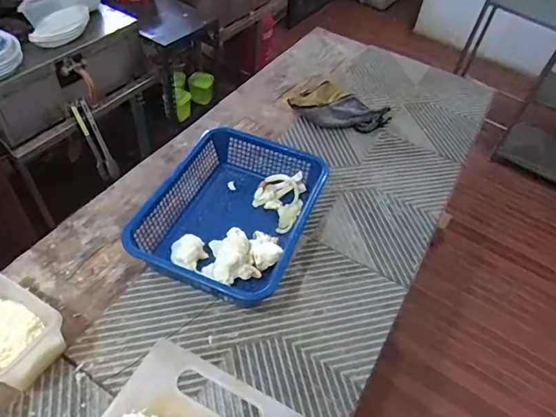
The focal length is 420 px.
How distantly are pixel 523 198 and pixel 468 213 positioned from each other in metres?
0.347

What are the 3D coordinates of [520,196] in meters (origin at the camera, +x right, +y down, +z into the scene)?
(1.316, -0.065, 2.274)

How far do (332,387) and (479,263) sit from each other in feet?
5.209

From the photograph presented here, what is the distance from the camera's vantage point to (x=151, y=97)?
1.576 meters

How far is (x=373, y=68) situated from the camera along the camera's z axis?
3.881 ft

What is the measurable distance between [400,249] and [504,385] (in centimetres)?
117.2

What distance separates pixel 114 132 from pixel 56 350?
1.498m

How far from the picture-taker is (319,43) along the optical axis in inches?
49.97

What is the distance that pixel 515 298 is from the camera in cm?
189.9

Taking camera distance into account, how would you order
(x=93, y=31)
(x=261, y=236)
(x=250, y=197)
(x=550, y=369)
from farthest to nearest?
(x=550, y=369) → (x=93, y=31) → (x=250, y=197) → (x=261, y=236)

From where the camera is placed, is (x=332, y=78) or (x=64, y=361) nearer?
(x=64, y=361)

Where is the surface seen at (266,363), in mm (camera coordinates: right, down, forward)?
(-17, 233, 631)

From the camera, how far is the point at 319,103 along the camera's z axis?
1.029 m

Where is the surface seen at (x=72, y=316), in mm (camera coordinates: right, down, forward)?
(-323, 170, 658)

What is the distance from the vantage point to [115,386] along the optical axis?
59.3cm

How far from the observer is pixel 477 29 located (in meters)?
1.890

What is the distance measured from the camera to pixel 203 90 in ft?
5.860

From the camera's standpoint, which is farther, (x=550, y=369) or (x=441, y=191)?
(x=550, y=369)

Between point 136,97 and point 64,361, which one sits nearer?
point 64,361

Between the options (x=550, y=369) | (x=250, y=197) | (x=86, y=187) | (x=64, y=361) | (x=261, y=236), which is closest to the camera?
(x=64, y=361)

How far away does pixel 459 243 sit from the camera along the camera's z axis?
1.981 metres

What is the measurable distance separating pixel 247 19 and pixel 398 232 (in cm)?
152.8

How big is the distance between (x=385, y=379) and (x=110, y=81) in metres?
1.531
